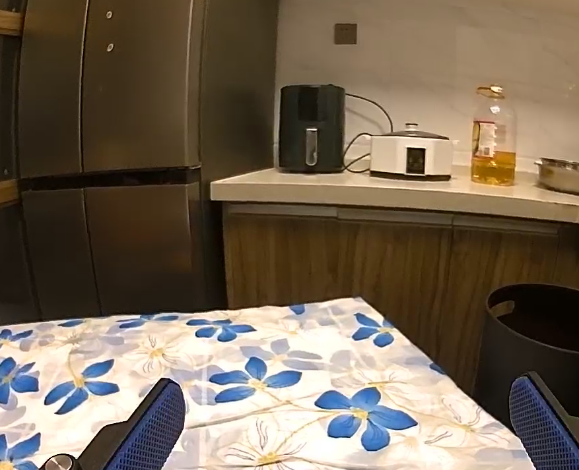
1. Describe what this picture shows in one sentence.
A gripper's two blue-padded fingers reach over a table with a floral cloth in a kitchen, with a dark fridge and a counter holding appliances and a bottle behind it.
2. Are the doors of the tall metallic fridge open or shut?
Shut
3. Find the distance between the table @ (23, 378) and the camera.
Roughly 39.8 centimeters.
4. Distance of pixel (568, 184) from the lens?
Roughly 110.3 centimeters.
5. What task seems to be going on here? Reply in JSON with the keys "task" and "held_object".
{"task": "unclear; the gripper is open over a table with nothing between its fingers", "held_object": null}
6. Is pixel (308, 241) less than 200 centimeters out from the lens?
Yep.
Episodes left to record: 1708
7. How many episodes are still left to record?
There are 1708 episodes left to record.
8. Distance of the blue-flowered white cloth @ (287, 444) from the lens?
Roughly 32.3 centimeters.
